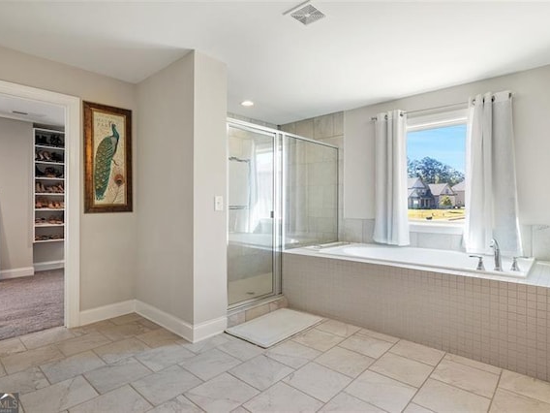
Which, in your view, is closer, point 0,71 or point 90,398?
point 90,398

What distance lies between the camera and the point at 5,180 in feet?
15.1

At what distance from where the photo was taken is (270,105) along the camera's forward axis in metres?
4.07

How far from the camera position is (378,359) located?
2347 millimetres

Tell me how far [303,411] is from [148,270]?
2017 millimetres

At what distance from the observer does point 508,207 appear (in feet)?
9.89

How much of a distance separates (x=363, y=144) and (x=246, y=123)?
5.66 feet

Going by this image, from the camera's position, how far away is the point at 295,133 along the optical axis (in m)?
4.86

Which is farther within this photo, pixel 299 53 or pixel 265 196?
pixel 265 196

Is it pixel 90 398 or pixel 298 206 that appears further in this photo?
pixel 298 206

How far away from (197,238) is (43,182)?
4.09 metres

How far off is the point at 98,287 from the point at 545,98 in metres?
4.46

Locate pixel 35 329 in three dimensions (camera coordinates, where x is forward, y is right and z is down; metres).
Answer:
(2.81, -2.12, 1.09)

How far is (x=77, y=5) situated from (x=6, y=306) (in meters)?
3.16

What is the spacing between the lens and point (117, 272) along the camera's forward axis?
317 centimetres

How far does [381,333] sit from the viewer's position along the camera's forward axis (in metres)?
2.82

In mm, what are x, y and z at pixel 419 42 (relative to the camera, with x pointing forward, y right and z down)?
(2492, 1108, -1258)

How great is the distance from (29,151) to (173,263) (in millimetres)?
3743

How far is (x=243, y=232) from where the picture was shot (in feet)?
10.9

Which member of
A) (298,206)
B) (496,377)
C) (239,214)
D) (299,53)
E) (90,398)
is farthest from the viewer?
(298,206)

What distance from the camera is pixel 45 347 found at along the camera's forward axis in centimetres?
244

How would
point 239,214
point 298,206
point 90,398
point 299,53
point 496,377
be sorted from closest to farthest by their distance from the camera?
point 90,398 → point 496,377 → point 299,53 → point 239,214 → point 298,206

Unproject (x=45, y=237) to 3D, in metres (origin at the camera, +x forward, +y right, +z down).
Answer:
(5.14, -3.71, 0.49)
